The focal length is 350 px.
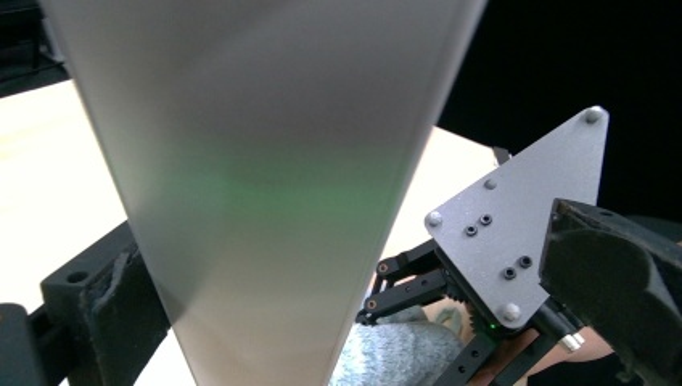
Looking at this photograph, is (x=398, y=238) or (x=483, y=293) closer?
(x=483, y=293)

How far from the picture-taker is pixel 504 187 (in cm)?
13.6

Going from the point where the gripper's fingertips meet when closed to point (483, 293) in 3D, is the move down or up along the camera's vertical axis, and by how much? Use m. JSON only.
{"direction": "down", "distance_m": 0.028}

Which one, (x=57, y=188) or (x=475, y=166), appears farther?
(x=475, y=166)

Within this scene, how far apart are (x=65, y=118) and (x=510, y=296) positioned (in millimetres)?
472

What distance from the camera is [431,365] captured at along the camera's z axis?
0.18m

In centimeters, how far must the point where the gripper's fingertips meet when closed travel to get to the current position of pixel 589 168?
8.3

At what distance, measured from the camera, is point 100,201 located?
1.007 ft

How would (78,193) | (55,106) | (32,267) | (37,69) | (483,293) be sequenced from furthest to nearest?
1. (37,69)
2. (55,106)
3. (78,193)
4. (32,267)
5. (483,293)

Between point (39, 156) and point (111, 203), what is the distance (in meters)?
0.10

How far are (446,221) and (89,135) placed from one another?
15.66 inches

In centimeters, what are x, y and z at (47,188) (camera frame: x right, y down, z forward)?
(-26.2, -0.4, 30.8)

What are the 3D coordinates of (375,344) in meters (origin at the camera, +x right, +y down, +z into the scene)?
(0.018, 0.080, 0.184)

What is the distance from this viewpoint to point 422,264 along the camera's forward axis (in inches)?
8.07

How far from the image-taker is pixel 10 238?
0.872ft

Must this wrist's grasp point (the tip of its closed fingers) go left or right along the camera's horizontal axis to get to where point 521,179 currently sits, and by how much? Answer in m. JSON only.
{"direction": "right", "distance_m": 0.060}

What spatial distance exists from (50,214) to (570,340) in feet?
1.20

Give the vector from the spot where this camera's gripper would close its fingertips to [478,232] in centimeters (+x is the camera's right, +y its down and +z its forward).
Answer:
(4.3, 0.7, 1.9)

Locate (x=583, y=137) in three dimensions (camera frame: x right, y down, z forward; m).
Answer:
(0.091, -0.021, 0.131)

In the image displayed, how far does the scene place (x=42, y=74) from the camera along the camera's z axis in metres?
1.47

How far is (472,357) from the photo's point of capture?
166mm

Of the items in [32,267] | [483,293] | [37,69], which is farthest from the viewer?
[37,69]

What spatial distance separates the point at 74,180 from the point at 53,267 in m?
0.10

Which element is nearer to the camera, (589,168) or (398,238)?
(589,168)

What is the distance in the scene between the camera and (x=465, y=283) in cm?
13.6

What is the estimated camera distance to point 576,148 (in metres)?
0.13

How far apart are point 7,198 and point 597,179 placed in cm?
41.1
